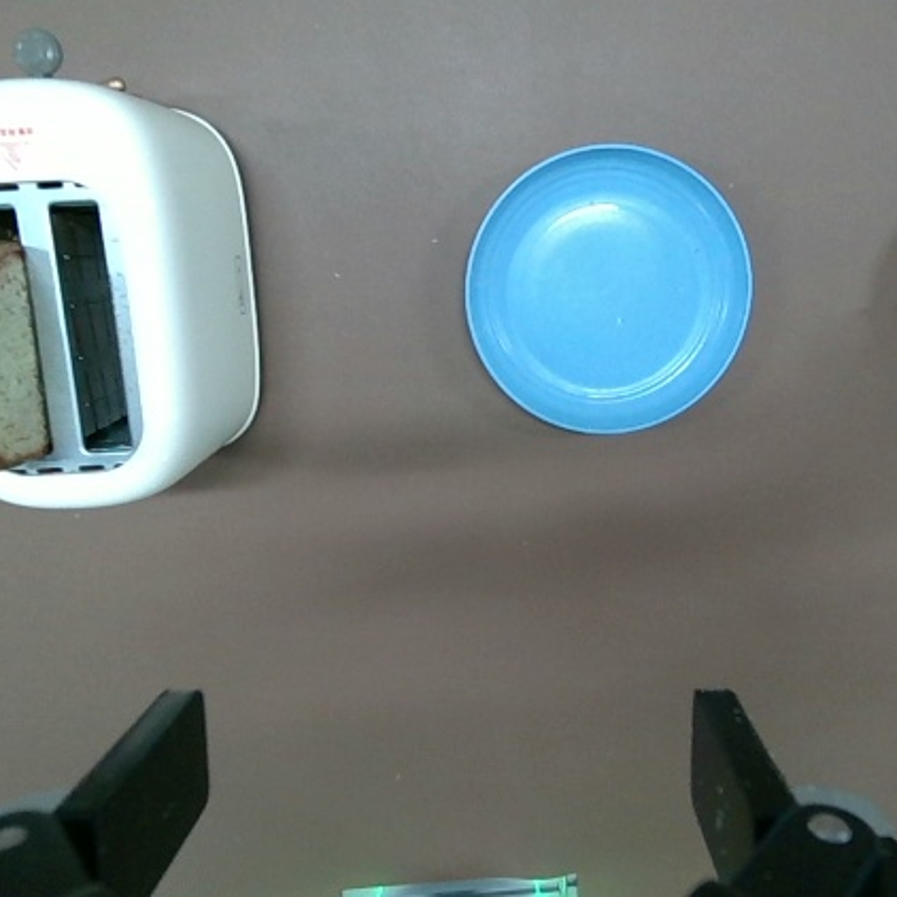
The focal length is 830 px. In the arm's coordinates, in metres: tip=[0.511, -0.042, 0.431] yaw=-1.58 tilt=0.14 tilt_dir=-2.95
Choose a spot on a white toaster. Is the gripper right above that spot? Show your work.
White toaster: pixel (188, 281)
Where the gripper would land: (472, 347)
Error right in the picture ≈ -0.151 m
Error up in the picture ≈ 0.063 m
Picture right, in the arm's axes = (cos(yaw), sin(yaw)) = (cos(-1.58), sin(-1.58)) = (-0.009, -1.000)
Picture up, in the arm's axes = (-sin(yaw), cos(yaw)) = (1.000, -0.009)
Move = error right × picture right + error up × picture up = -0.151 × (-0.009, -1.000) + 0.063 × (1.000, -0.009) = (0.064, 0.150) m
Goal = tip + move = (0.511, -0.042) + (0.064, 0.150) = (0.575, 0.108) m
Length of the move = √(0.064² + 0.150²) = 0.163 m
Lined up (within 0.02 m)? 0.163 ≥ 0.02, so no
